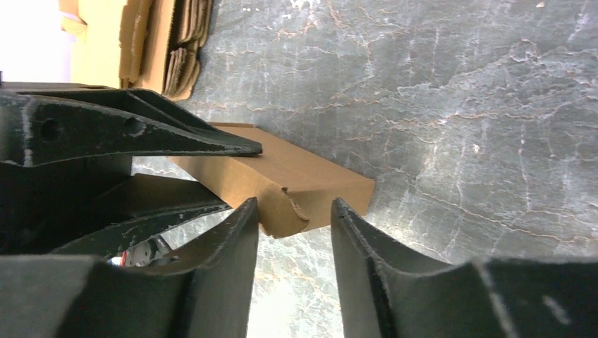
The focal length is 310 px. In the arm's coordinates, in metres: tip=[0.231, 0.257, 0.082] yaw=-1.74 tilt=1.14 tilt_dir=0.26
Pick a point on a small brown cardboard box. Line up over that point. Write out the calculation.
Small brown cardboard box: at (295, 181)
Where the gripper would land: (294, 204)
Offset right in the picture ~ -0.004 m
Offset up in the picture ~ 0.011 m
Picture right, in the arm's axes = (cos(yaw), sin(yaw)) = (cos(-1.74), sin(-1.74)) = (-0.168, -0.986)
Picture up, in the arm's axes = (-sin(yaw), cos(yaw)) = (0.986, -0.168)
Move = offset right * picture right + offset up * picture up = -0.004 * (-0.168, -0.986) + 0.011 * (0.986, -0.168) = (0.012, 0.002) m
New position = tip + move = (0.231, 0.257) + (0.012, 0.002) = (0.243, 0.259) m
Distance to move = sqrt(0.012**2 + 0.002**2) = 0.012 m
Lined up before the move (within 0.02 m)? 0.012 < 0.02, so yes
